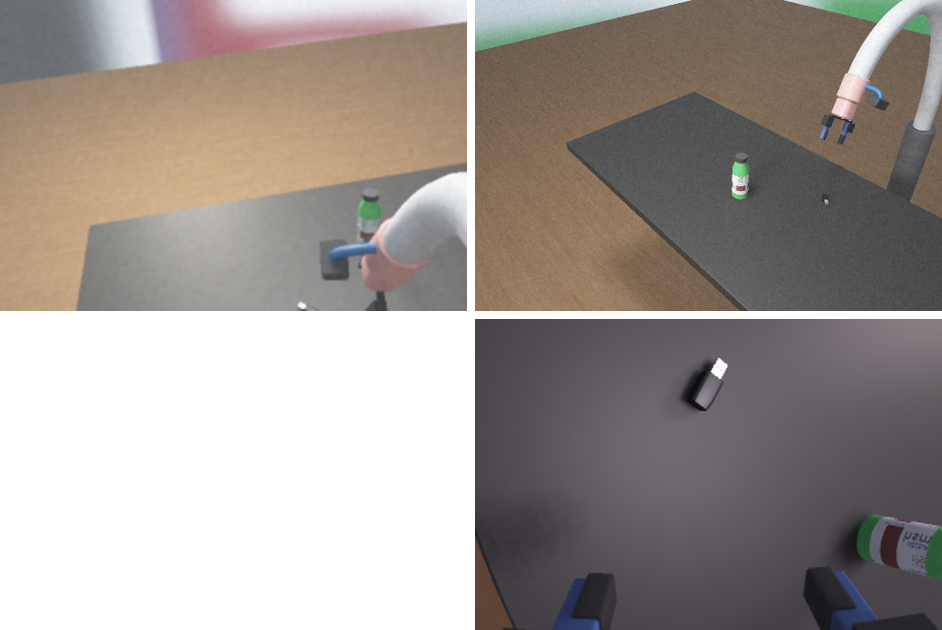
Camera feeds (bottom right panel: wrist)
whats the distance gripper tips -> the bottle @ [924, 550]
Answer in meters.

approximately 0.241 m

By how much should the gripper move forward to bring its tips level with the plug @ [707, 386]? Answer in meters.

approximately 0.137 m

